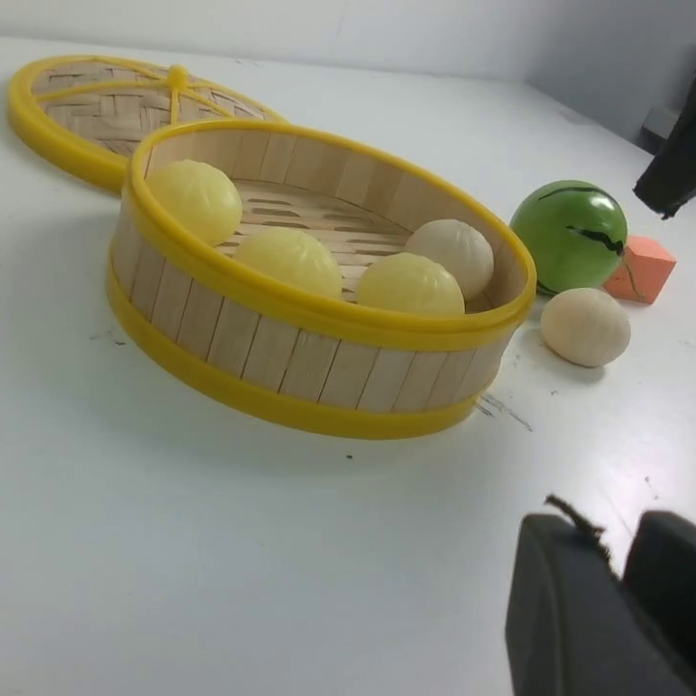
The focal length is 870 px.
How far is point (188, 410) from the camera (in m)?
0.391
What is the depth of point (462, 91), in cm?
100.9
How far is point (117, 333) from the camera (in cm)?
42.4
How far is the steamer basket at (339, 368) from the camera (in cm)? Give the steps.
Actual size ~ 19.9 cm
Edges: (119, 217), (506, 346)
Apparent size = sqrt((506 - 119)**2 + (346 - 217)**2) = 408 px
Distance from the camera = focal length * actual size / apparent size = 870 * 19.9 / 408 = 42.4 cm
